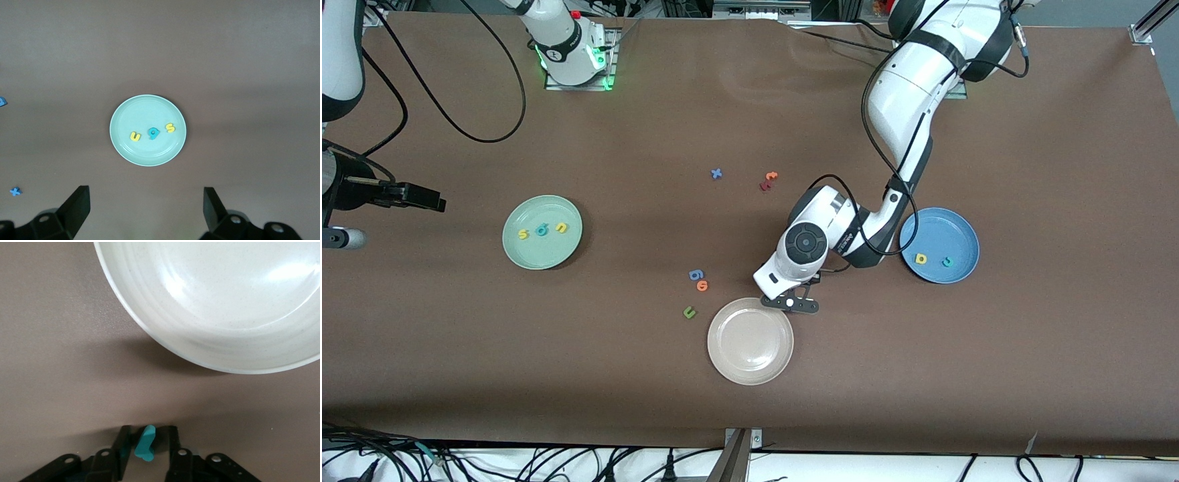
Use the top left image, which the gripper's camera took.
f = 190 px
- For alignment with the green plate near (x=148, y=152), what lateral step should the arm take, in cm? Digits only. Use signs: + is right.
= -2.2
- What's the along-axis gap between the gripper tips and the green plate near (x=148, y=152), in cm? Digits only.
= 37.4
